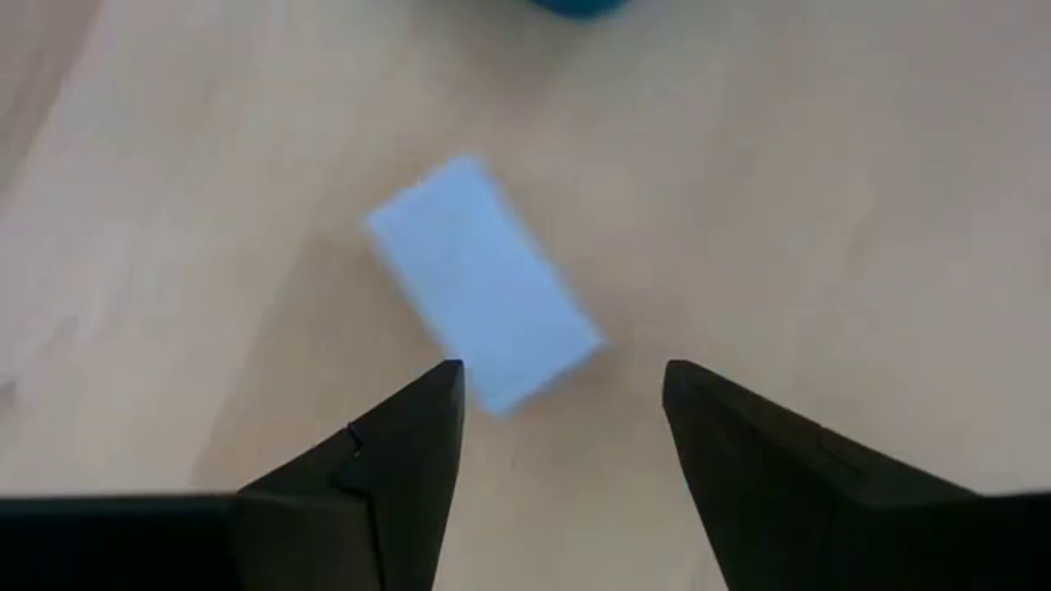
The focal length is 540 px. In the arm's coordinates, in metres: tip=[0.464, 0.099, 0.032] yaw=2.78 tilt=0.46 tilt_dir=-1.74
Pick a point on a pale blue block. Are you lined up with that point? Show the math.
Pale blue block: at (504, 319)
Spot straight below the gripper: (574, 371)
Offset right in the image ~ -0.019 m
Offset up in the image ~ 0.014 m
Image right, in the arm's axes = (cos(yaw), sin(yaw)) = (cos(2.78), sin(2.78)) = (-0.935, 0.354)
Image up, in the arm's axes = (-sin(yaw), cos(yaw)) = (-0.354, -0.935)
Move = offset right * image right + offset up * image up = -0.019 * (-0.935, 0.354) + 0.014 * (-0.354, -0.935) = (0.013, -0.020) m
Target = tip + move = (0.464, 0.099) + (0.013, -0.020) = (0.477, 0.079) m
Length of the move = sqrt(0.013**2 + (-0.020)**2) = 0.024 m
Lined up (within 0.02 m)? 0.024 >= 0.02, so no
